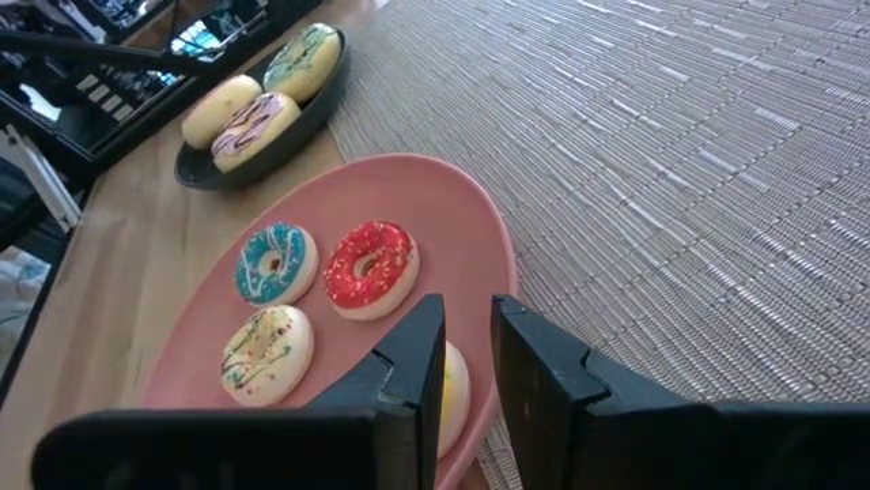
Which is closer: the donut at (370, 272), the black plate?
the donut

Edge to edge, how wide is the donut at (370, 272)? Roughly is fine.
5 centimeters

